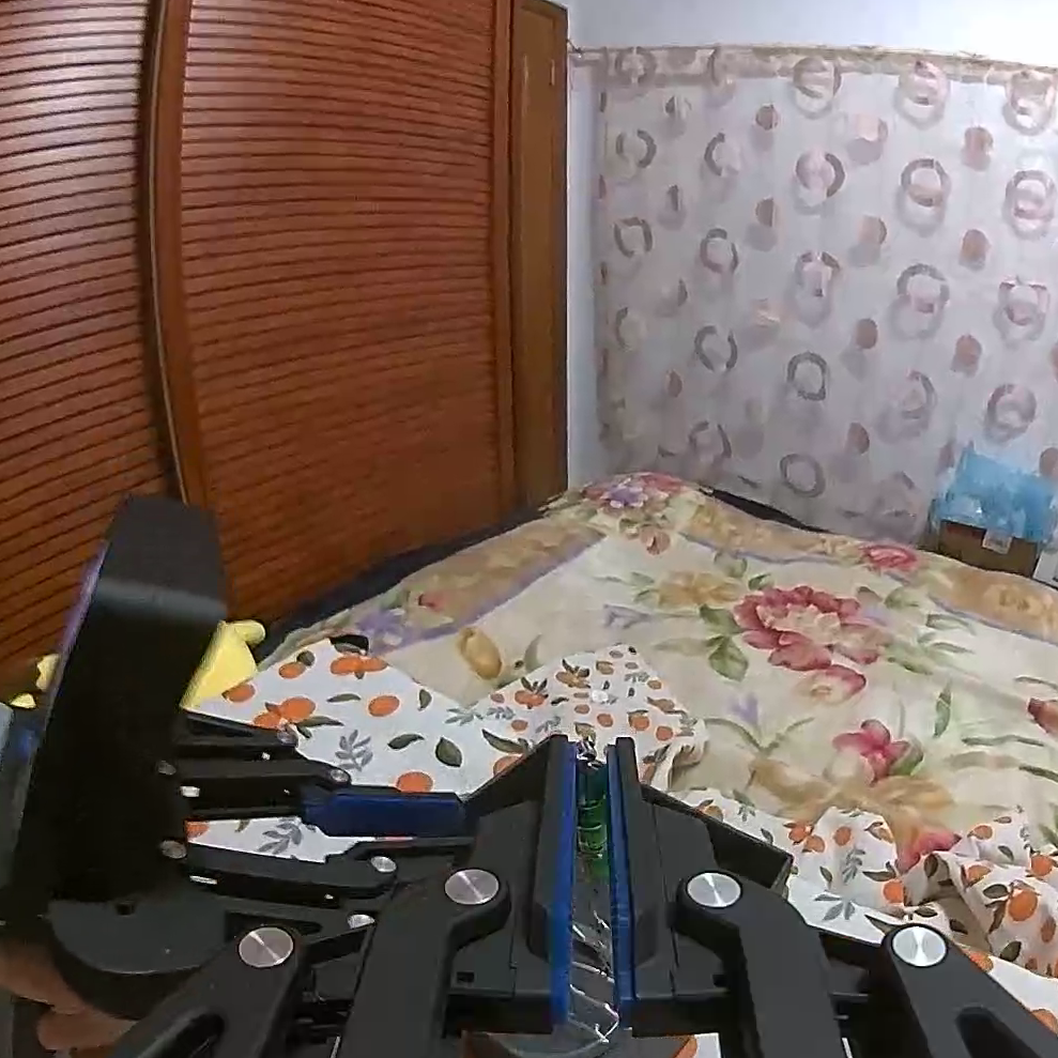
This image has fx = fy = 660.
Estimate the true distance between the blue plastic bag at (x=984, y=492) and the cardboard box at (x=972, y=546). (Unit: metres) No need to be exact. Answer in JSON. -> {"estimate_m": 0.20}
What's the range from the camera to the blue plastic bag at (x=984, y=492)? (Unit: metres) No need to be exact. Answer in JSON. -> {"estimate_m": 1.65}
